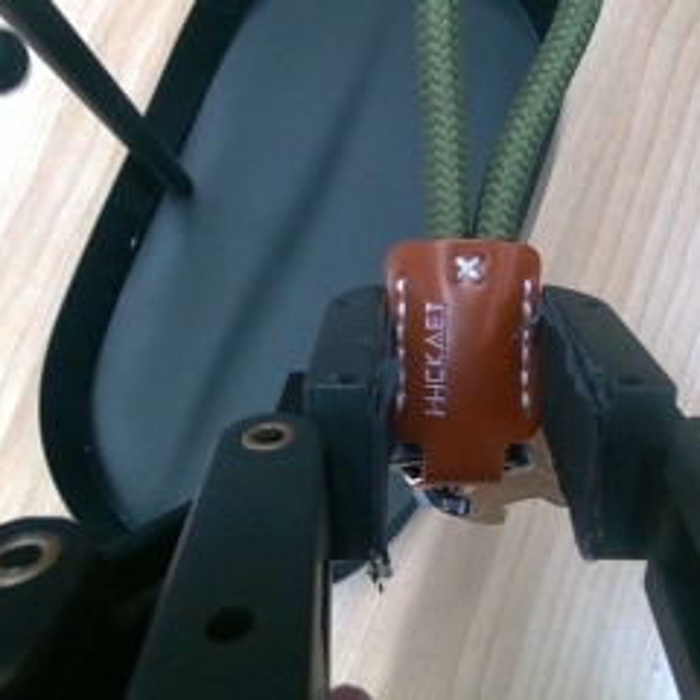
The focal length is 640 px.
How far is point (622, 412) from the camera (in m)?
0.079
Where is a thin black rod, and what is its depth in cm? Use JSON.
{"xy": [74, 62], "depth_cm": 17.4}
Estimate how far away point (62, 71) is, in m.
0.175
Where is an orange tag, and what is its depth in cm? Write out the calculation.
Location: (462, 284)
Edge pixels: (462, 240), (462, 482)
Size in the image = 482 - 240 = 242 px
True size ~ 3.9 cm
Depth = focal length * true size / size in the image = 640 * 3.9 / 242 = 10.3 cm
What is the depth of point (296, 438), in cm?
7.7
